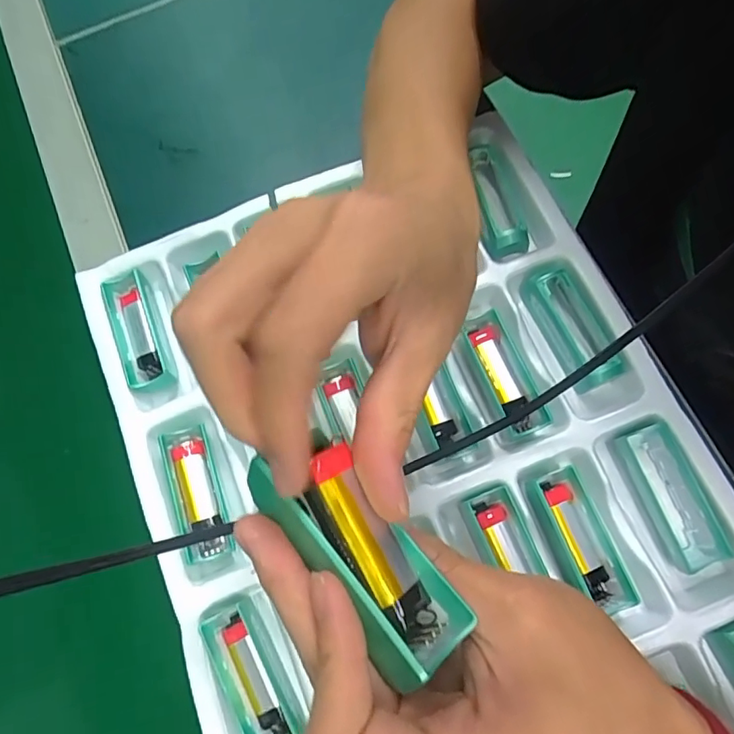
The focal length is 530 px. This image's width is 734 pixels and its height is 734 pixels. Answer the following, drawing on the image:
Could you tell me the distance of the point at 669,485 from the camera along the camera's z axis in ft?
1.019

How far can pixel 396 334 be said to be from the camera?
6.50 inches

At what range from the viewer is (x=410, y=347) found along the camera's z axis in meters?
0.166

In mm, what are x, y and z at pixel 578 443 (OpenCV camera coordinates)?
(124, 45, 308)

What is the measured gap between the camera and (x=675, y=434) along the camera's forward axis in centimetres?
30.1

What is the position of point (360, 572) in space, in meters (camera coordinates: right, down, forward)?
(-0.002, 0.058, 0.149)

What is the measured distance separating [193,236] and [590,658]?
324 millimetres

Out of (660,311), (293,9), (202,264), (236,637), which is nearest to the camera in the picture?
(660,311)

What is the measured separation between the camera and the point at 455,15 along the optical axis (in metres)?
0.288

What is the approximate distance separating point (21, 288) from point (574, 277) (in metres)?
0.659

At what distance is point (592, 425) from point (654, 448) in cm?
4.1

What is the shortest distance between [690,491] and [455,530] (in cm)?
13.3

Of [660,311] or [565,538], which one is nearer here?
[660,311]

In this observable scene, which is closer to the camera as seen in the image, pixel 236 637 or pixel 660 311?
pixel 660 311

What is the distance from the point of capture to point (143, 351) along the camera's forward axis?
0.345m

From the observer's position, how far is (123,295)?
36.0cm

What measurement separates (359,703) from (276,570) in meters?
0.043

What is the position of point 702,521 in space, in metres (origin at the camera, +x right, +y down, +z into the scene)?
(0.187, 0.086, 0.294)

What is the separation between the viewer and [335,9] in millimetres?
534

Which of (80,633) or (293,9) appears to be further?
(80,633)

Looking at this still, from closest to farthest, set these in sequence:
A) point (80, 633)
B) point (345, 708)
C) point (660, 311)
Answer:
point (345, 708) → point (660, 311) → point (80, 633)

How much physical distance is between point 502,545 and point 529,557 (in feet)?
0.053

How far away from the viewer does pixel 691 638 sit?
273 mm
